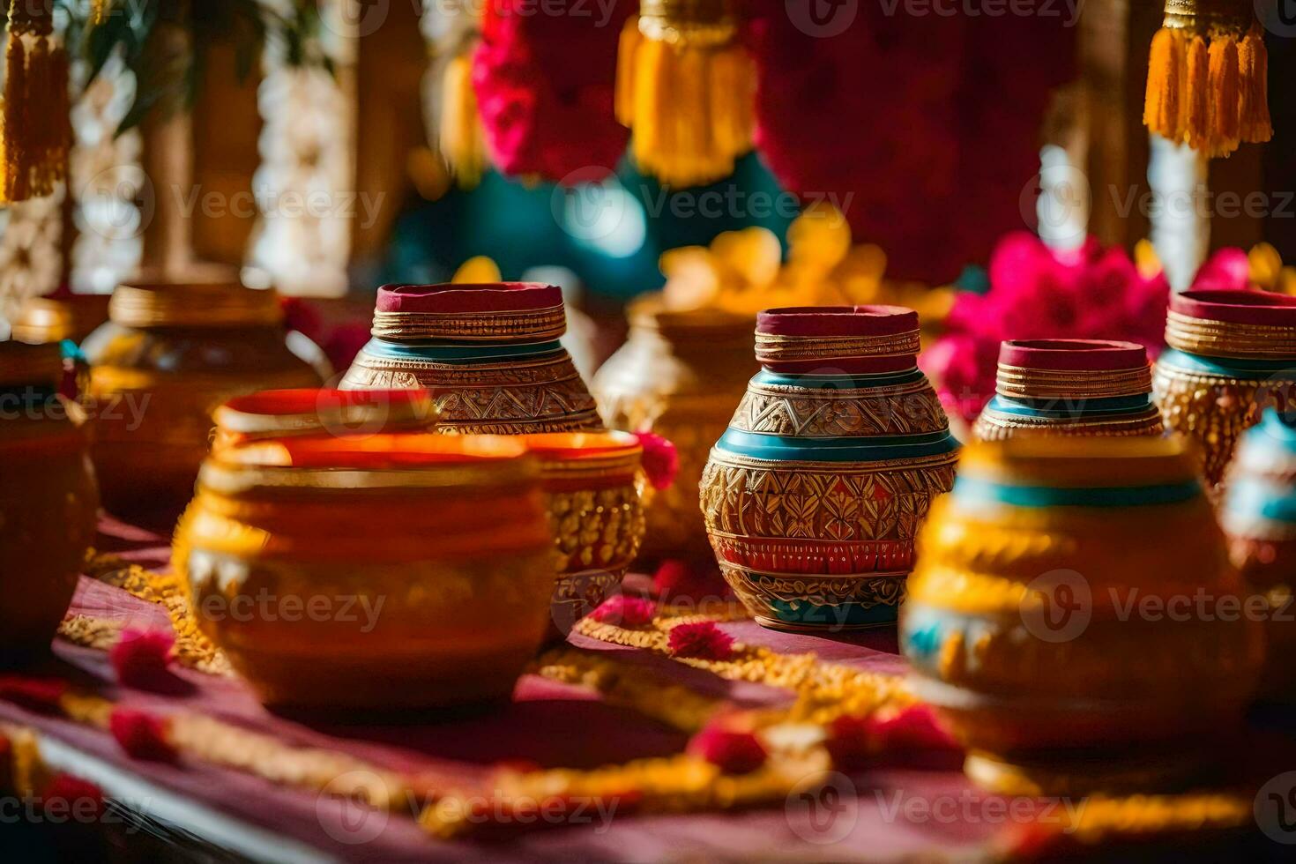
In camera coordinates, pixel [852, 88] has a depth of 1.7 metres.
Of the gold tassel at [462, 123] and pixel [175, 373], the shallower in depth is pixel [175, 373].
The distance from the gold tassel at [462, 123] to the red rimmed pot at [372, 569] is 0.9 metres.
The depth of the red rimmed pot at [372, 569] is 1.0 metres.
